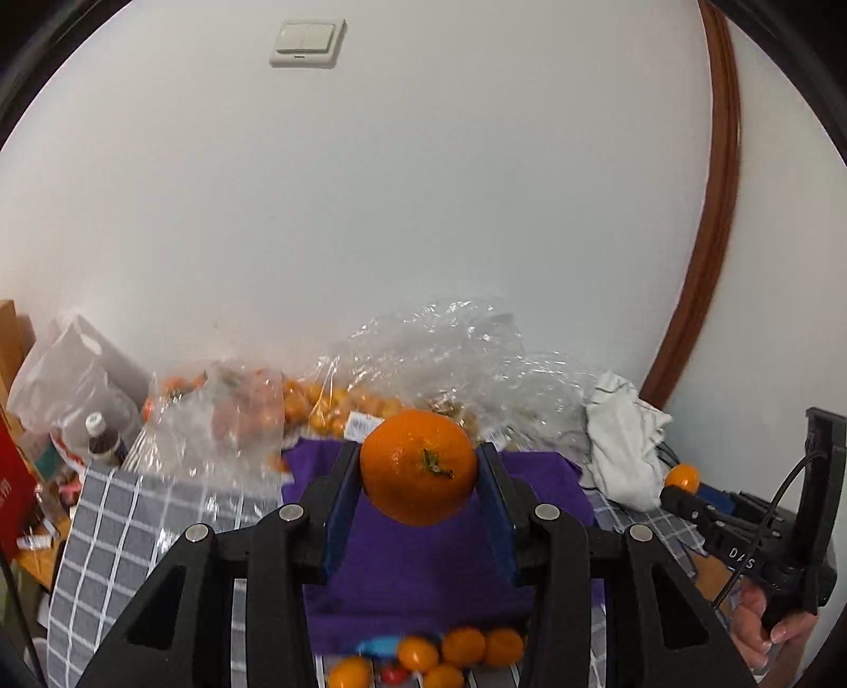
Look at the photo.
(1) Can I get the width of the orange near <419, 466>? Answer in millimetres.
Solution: Approximately 39 millimetres.
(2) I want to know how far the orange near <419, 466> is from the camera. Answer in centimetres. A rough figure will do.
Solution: Approximately 10 centimetres.
